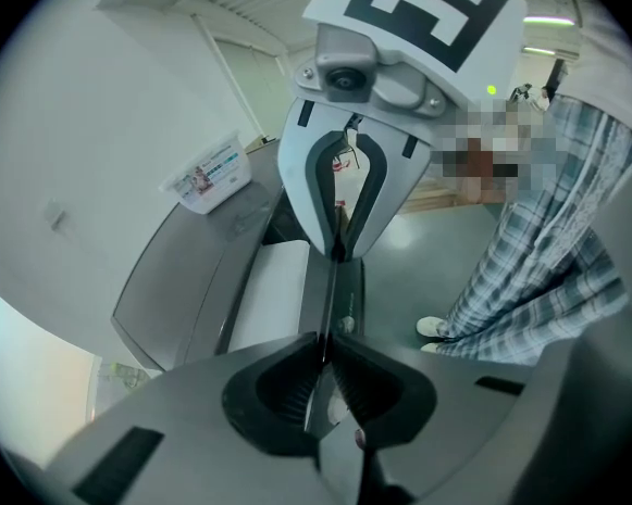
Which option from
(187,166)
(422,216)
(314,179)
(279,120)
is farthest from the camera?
(279,120)

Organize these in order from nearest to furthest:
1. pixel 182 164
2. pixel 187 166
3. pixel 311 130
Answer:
pixel 311 130, pixel 187 166, pixel 182 164

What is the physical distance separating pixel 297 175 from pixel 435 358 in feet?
0.456

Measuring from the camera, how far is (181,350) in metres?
0.127

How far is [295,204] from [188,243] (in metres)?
0.214

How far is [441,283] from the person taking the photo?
0.841 meters

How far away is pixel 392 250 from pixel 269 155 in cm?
101.7

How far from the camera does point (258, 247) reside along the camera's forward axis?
17.1 centimetres

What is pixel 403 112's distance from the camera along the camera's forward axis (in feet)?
0.244

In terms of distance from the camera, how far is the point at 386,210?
0.381ft

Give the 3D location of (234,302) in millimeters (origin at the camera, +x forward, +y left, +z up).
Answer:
(137, 74, -45)

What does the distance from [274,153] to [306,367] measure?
40.9 cm

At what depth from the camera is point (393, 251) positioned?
1.091m

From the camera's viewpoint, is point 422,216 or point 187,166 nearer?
point 187,166

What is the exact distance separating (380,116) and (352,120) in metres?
0.020

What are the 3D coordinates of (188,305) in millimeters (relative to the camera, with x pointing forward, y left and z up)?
(150, 139, -58)

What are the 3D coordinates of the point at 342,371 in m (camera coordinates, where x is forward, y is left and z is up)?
(0.090, -0.016, -0.076)

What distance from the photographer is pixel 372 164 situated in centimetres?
11.3

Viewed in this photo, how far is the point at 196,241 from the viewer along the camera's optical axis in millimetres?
221

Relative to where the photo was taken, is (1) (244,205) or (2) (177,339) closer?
(2) (177,339)

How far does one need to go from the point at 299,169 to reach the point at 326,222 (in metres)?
0.045

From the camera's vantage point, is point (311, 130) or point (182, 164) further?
point (182, 164)

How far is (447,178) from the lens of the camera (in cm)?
147.4
